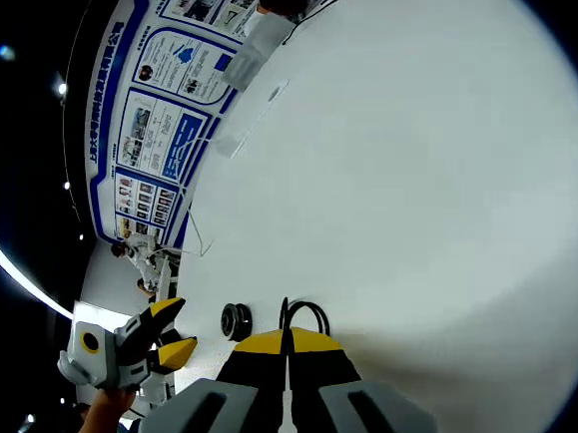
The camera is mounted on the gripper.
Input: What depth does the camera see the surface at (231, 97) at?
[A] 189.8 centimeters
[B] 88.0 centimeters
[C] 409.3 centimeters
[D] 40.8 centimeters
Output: A
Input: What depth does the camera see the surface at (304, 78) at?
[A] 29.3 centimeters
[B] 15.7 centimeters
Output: A
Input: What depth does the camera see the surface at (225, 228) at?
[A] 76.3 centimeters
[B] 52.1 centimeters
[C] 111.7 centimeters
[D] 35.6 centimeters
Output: D
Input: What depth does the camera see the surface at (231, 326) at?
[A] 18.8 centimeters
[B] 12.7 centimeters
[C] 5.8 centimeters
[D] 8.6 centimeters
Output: A
